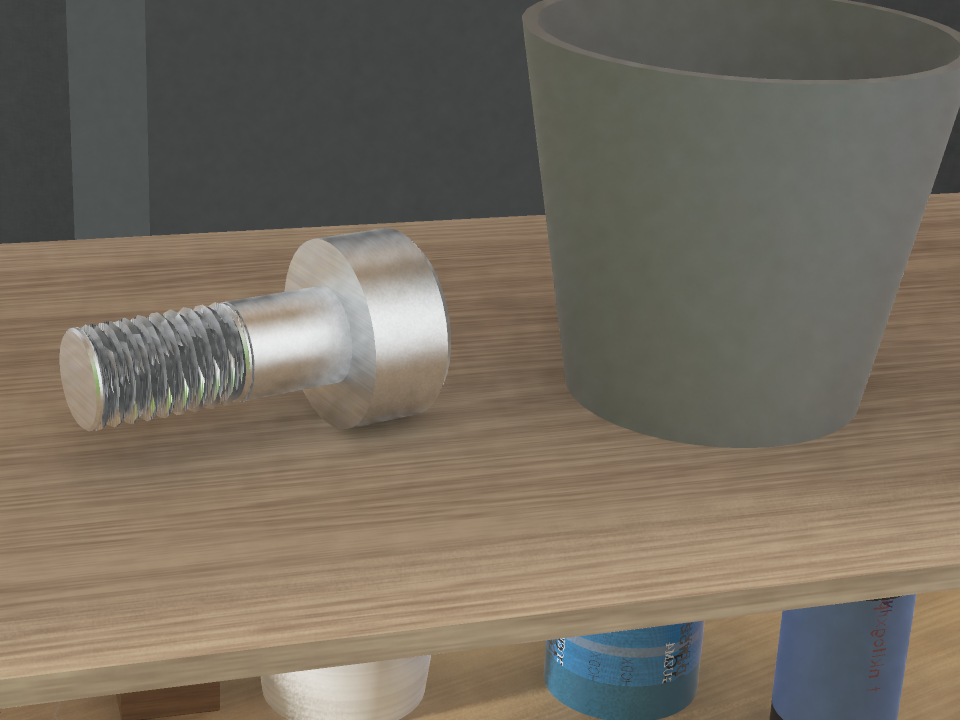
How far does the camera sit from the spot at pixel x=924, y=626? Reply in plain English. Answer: 741 millimeters.
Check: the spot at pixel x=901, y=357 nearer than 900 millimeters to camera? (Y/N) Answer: Y
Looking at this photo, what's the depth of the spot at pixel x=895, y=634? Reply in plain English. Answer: 624 millimeters.
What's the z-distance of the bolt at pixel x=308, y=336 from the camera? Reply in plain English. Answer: It's roughly 353 millimeters from the lens.
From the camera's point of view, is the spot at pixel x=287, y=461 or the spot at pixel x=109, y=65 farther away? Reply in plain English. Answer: The spot at pixel x=109, y=65 is further.
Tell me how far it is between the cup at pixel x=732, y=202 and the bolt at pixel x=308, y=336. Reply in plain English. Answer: Roughly 83 millimeters.
